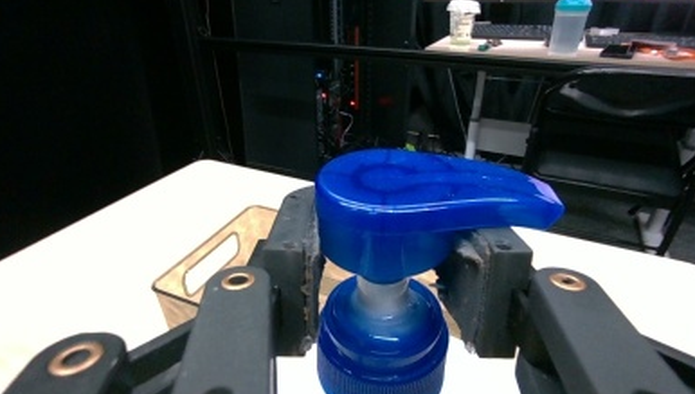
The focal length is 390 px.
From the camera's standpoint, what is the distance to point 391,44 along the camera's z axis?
1.759 m

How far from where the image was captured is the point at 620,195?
3.615ft

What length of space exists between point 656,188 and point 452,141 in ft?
3.714

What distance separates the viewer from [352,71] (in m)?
2.097

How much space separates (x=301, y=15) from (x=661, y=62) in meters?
1.205

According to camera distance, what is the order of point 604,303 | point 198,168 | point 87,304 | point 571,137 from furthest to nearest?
point 571,137 → point 198,168 → point 87,304 → point 604,303

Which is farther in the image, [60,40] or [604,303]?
[60,40]

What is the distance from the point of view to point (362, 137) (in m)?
2.226

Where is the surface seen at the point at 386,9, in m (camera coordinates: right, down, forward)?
(0.174, -0.842, 1.745)

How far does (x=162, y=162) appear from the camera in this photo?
1.645 meters

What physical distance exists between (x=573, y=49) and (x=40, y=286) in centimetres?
131.5

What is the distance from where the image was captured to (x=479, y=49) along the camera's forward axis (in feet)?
3.872

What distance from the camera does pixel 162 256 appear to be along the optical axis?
0.501 meters

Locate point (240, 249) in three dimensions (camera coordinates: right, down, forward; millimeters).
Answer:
(-122, 60, 448)

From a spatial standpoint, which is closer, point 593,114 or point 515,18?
point 593,114

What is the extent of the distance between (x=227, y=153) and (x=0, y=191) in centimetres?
79.5

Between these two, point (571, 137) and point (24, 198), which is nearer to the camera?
point (24, 198)

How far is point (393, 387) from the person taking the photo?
86 mm

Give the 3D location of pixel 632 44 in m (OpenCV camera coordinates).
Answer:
(0.814, -0.437, 1.105)

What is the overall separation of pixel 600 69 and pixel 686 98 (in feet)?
0.923

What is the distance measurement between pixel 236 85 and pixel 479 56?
1.007 m

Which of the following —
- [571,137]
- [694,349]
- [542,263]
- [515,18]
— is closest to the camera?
[694,349]

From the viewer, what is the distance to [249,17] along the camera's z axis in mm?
1520
